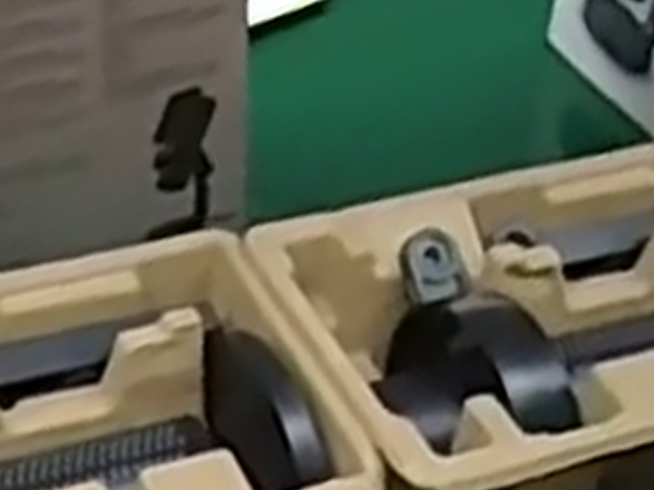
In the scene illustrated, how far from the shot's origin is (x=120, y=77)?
73.1 cm

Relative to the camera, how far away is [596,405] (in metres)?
0.598

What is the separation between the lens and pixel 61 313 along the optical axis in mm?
619

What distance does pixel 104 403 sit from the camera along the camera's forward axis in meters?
0.607

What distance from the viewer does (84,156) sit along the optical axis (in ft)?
2.439

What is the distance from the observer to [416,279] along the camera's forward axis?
25.47 inches

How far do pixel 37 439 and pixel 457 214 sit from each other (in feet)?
0.605

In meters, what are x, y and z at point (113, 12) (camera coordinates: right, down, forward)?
(-0.088, -0.095, 0.711)

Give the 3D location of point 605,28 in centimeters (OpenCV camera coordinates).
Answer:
(14.4, -11.2, 92.5)

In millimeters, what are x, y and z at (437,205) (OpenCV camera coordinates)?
(42, -15, 667)

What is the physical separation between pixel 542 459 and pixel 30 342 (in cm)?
18.6

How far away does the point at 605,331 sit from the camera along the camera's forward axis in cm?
68.6

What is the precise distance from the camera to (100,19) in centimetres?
71.0

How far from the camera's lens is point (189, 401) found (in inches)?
24.00
